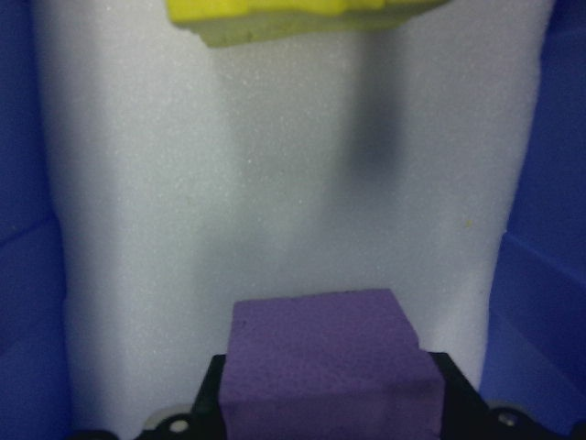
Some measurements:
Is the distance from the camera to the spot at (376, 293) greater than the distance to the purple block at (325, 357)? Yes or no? yes
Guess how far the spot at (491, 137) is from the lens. 15.9 centimeters
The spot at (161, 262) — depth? 16.7 centimeters
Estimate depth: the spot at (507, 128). 15.9 centimeters
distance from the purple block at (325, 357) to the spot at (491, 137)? 10.2 centimeters
